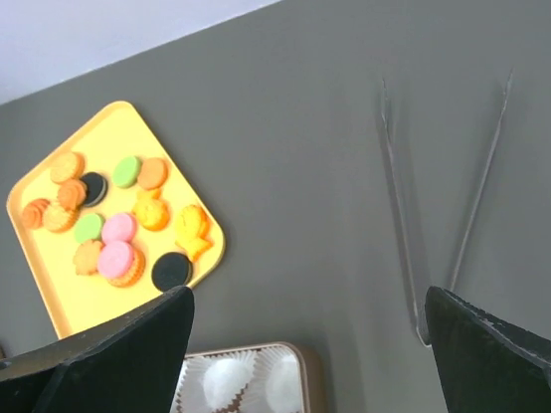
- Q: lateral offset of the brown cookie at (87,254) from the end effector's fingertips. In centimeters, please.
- 26.8 centimeters left
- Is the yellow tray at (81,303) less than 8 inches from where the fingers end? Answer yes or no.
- no
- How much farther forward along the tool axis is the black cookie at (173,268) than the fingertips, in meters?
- 0.167 meters
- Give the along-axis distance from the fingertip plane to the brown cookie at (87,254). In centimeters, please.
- 20.2 centimeters
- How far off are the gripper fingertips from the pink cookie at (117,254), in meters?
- 0.362 meters
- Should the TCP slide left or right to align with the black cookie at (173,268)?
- left
